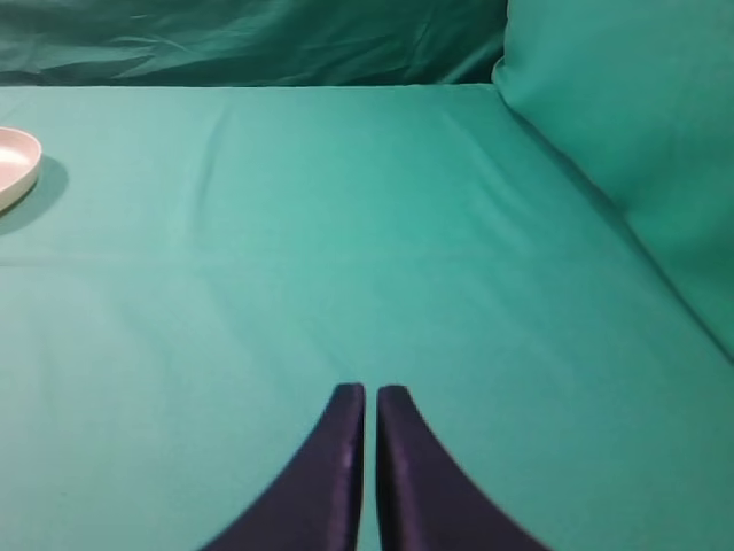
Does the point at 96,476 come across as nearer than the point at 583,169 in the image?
Yes

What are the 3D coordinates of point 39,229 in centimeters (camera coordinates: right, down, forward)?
(-24.4, -2.8, 42.8)

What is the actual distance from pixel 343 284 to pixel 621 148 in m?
0.22

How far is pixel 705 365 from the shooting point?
317mm

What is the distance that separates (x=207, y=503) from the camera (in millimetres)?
252

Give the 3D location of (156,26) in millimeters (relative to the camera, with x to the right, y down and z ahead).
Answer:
(-247, -282, 674)

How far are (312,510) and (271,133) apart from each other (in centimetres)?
52.9

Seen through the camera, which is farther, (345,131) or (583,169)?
(345,131)

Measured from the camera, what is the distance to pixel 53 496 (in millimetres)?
254

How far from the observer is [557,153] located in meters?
0.53

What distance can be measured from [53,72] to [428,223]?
54.5 cm

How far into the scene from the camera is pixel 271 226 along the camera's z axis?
0.43m

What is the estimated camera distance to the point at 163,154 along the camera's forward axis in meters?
0.53

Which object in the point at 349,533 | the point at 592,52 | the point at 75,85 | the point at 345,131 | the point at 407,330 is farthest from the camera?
the point at 75,85

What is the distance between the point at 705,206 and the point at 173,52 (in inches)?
23.79

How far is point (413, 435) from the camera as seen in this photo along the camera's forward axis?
0.09 m

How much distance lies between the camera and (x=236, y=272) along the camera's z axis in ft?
1.27

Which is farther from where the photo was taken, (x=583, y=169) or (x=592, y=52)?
(x=583, y=169)

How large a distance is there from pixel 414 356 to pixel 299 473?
244 mm

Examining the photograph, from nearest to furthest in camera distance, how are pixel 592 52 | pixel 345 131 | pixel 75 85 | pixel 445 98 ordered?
1. pixel 592 52
2. pixel 345 131
3. pixel 445 98
4. pixel 75 85

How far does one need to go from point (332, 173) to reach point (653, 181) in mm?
254

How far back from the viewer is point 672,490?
0.844 feet

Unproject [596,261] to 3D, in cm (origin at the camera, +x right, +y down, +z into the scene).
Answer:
(16.0, -0.4, 39.5)
